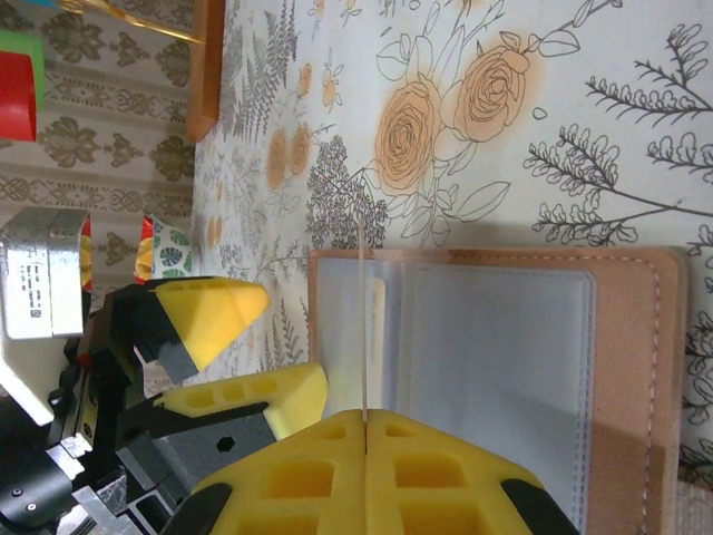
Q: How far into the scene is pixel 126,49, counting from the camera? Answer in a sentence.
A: By my estimate, pixel 126,49 is 24 inches from the camera.
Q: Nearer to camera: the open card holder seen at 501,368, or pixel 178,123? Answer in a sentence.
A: Looking at the open card holder seen at 501,368 and pixel 178,123, the camera sits closer to the open card holder seen at 501,368.
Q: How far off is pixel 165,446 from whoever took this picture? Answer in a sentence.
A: Relative to the camera, pixel 165,446 sits at a depth of 5 inches.
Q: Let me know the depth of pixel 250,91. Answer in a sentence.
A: Pixel 250,91 sits 14 inches from the camera.
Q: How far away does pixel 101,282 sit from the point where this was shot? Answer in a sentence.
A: The camera sees pixel 101,282 at a depth of 24 inches.
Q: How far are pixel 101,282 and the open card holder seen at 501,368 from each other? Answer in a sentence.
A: Measured point to point, pixel 101,282 and the open card holder seen at 501,368 are 25 inches apart.
